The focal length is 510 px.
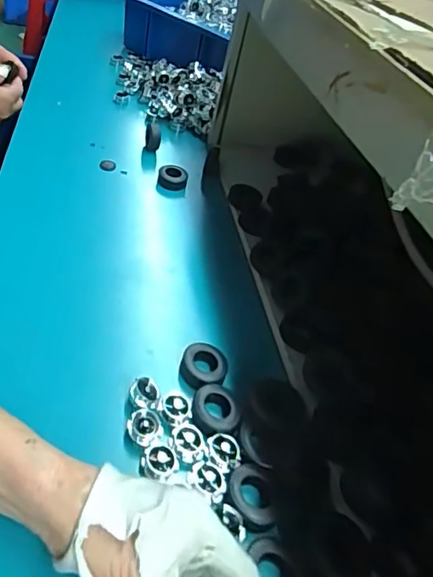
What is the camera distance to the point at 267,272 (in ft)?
1.77

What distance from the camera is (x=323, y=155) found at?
69.3 cm

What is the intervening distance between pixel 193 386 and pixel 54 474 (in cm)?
15.9

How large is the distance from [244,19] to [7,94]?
339mm

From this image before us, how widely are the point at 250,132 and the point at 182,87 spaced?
0.14 m

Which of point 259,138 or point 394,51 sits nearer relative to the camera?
point 394,51

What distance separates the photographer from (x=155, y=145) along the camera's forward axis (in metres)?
0.68

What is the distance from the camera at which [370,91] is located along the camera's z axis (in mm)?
337

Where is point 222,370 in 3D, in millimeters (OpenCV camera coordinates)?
(0, 59, 463)

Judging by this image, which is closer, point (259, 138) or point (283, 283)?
point (283, 283)

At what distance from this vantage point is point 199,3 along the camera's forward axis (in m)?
0.98

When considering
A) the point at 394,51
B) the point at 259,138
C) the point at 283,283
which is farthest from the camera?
the point at 259,138

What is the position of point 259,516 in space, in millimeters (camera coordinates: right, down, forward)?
(21, 138, 398)

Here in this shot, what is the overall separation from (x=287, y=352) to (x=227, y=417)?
0.09 meters

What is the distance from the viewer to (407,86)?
30.4cm

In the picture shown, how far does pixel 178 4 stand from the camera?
0.94 m

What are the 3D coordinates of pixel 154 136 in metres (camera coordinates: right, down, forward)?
(-0.083, -0.208, 0.672)

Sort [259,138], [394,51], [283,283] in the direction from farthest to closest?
[259,138]
[283,283]
[394,51]

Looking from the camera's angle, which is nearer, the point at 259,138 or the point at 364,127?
the point at 364,127

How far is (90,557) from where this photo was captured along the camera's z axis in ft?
0.99

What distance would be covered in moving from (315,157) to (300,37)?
0.28m

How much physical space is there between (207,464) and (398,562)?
0.12 metres

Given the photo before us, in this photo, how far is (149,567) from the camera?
11.91 inches
